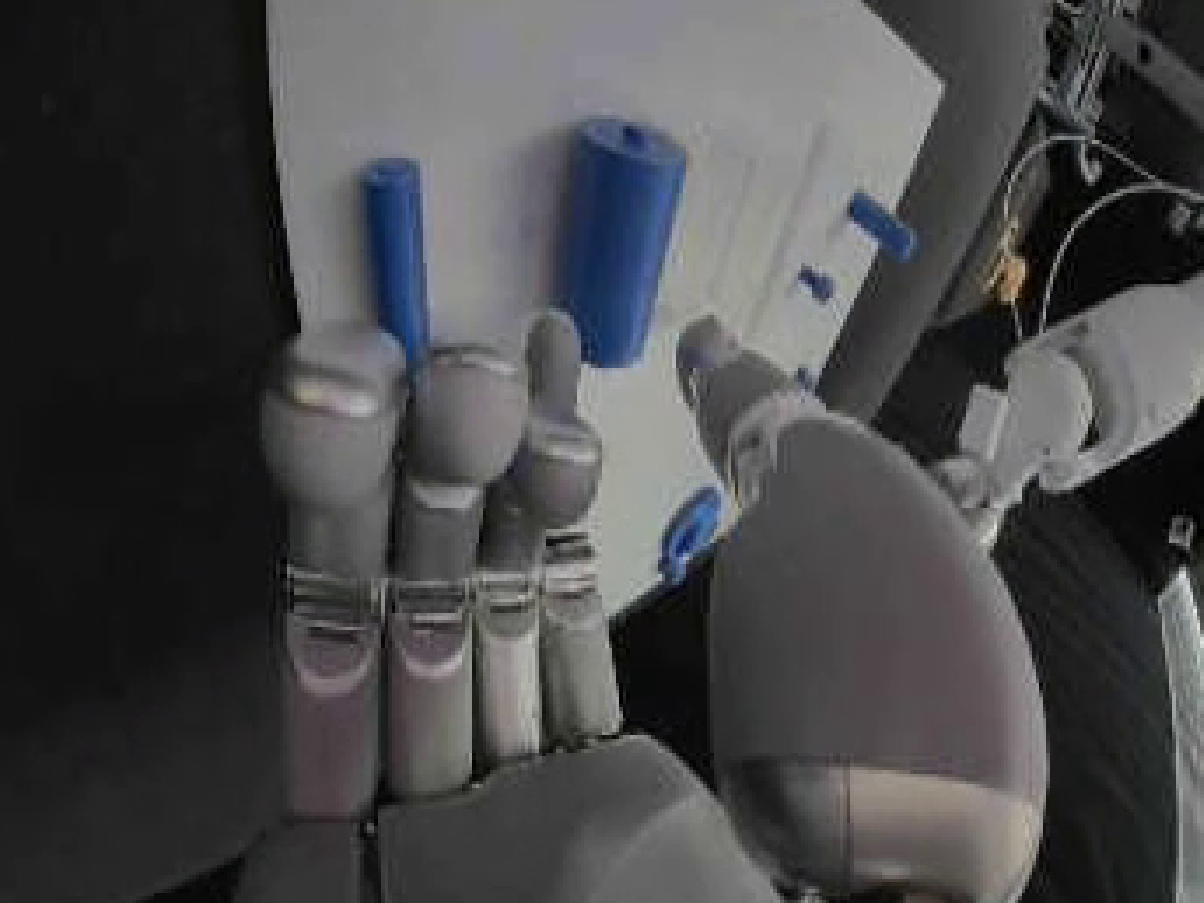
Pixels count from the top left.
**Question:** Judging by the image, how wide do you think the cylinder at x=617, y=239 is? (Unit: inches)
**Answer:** 1.2 inches

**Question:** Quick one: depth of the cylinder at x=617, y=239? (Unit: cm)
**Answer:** 12.8 centimetres

